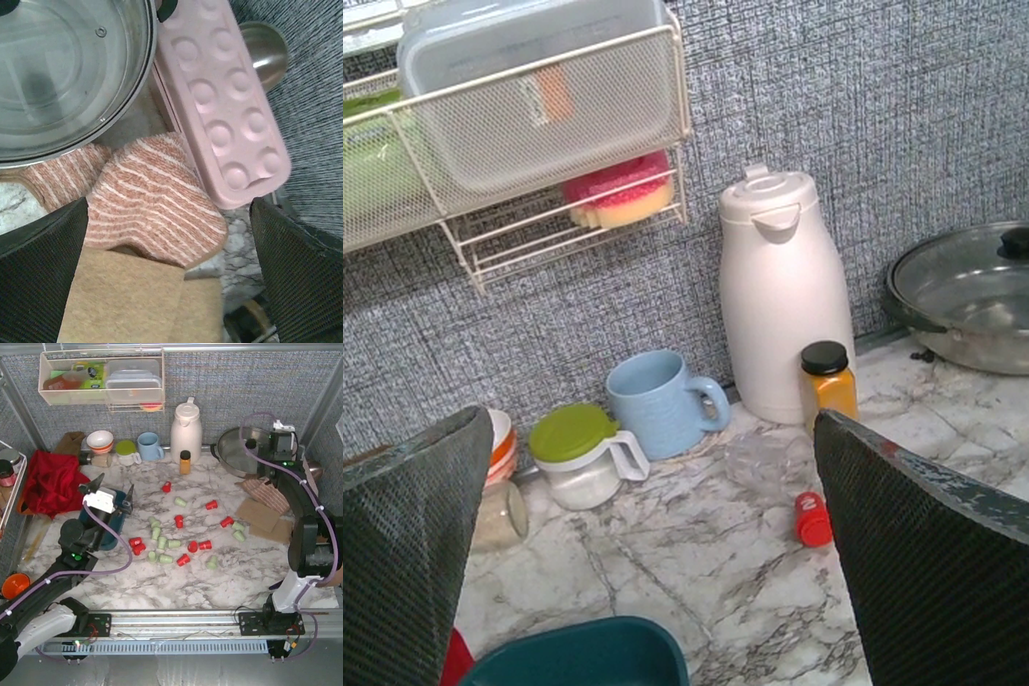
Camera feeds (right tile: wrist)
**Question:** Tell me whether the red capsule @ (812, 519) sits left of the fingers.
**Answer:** no

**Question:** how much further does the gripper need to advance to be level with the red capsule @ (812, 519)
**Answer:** 0.113 m or so.

